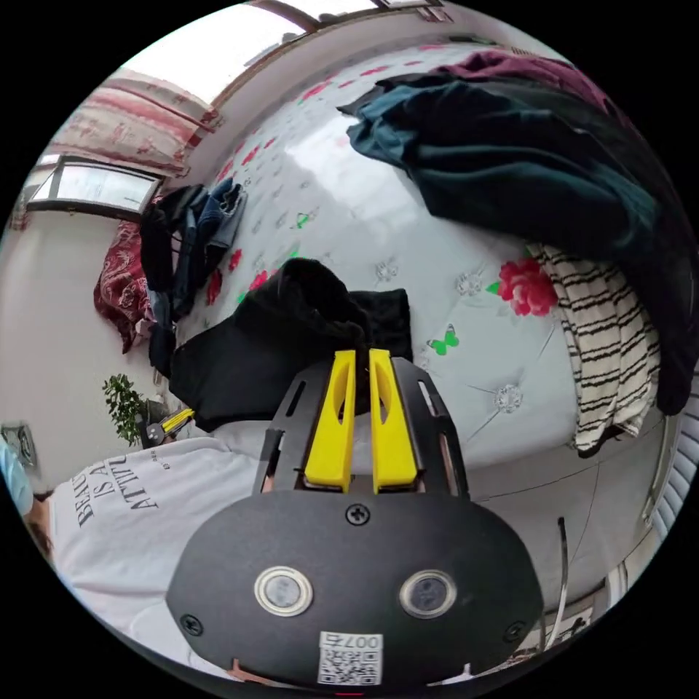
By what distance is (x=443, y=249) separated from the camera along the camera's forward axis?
0.719ft

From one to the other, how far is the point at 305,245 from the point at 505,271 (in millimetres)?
323

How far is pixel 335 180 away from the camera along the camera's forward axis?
1.037 ft

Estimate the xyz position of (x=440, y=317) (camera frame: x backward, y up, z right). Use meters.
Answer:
(-0.222, 0.045, 0.104)

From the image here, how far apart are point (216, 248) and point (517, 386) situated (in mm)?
780

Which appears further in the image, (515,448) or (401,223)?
(401,223)

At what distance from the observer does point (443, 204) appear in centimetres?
19.8

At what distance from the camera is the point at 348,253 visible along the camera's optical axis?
0.951 feet

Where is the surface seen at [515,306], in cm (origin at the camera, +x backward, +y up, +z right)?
(-17.7, 5.6, 18.2)

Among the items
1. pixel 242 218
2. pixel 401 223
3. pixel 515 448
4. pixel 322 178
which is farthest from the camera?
pixel 242 218

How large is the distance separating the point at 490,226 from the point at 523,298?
9.5cm

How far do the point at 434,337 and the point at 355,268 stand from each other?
0.150 metres

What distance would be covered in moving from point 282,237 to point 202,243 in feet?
1.036

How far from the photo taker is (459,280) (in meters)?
0.210

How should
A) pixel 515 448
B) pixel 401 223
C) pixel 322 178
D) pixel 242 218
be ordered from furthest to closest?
1. pixel 242 218
2. pixel 322 178
3. pixel 401 223
4. pixel 515 448

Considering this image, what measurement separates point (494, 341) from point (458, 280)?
0.082 meters

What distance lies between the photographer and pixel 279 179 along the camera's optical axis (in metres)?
0.425

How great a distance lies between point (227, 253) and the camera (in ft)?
1.759

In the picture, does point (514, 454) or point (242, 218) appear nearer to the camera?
point (514, 454)

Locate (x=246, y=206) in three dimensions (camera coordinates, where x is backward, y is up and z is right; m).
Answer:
(-0.512, 0.493, -0.342)

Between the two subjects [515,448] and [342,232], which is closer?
[515,448]

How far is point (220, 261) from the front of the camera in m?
0.561

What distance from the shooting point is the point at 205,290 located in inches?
24.27
